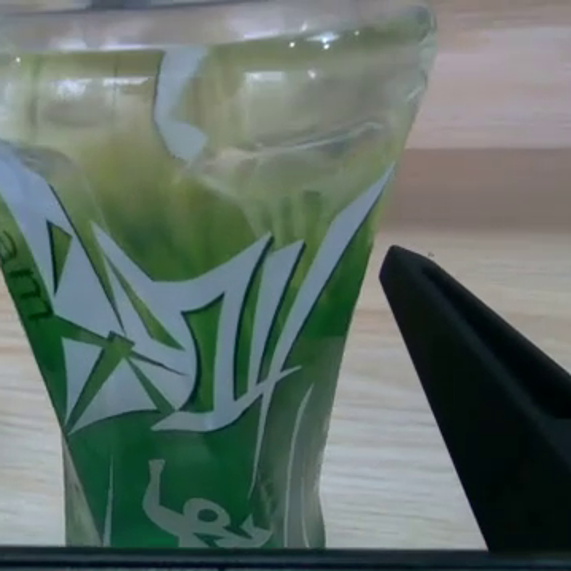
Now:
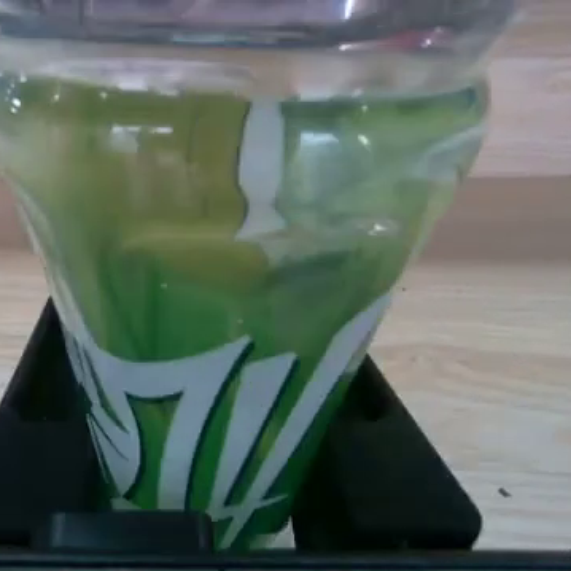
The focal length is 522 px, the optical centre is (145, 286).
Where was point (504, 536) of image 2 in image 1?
hidden
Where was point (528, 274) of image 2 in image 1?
[555, 241]
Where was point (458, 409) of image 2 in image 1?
hidden
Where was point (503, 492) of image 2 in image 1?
hidden
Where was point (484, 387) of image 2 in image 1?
hidden
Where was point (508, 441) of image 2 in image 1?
hidden
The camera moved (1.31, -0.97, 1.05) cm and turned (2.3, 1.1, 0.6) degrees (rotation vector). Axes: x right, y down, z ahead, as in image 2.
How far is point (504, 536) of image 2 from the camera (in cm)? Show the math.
Match in image 1: hidden, so can't triangulate
Estimated depth: about 17.2 cm
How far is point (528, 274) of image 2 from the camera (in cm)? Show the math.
Match in image 1: (555, 241)
Lens distortion: small
Corrected for the turn = (555, 241) rotated by (-2.3, -1.1, -0.6) degrees = (538, 258)
Disparity in y = 258 - 274 = -16 px
Pixels from centre = 258 - 286 = -28 px
Depth = (focal length * move down - pixels from centre * move ahead) / disparity = (522 * (-0.97) - (-28) * 1.05) / (-16) = (-506.34 - (-29.4)) / (-16) = -476.94 / (-16) = 29.8 cm
